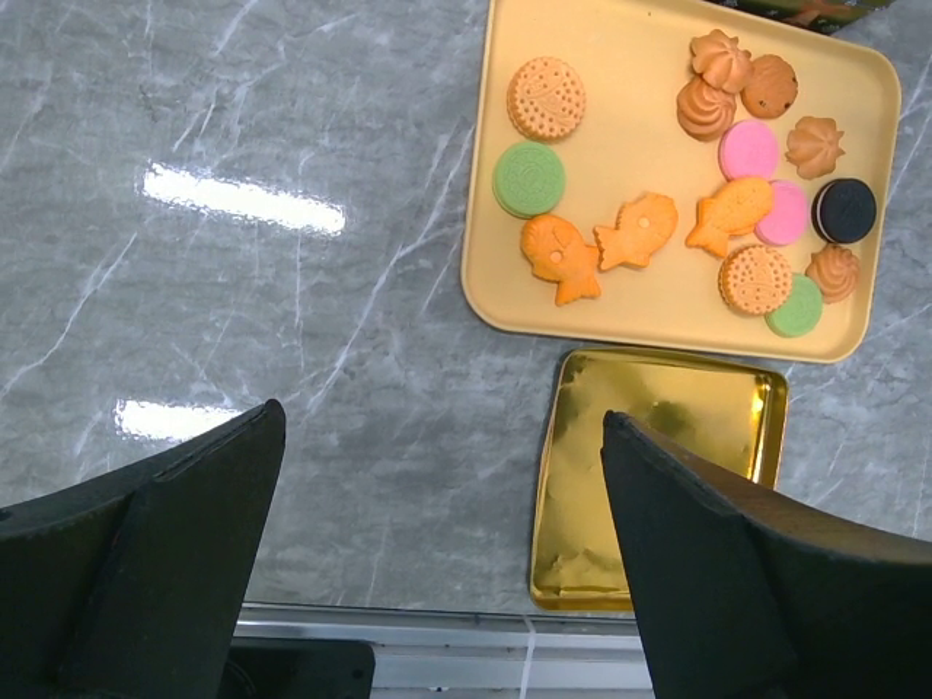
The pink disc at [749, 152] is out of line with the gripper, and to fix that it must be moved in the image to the left.
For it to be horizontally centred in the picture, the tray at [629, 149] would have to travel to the left.
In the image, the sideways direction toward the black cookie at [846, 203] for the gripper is right.
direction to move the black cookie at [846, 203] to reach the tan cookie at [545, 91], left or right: left
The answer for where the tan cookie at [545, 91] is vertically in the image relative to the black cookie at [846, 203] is up.
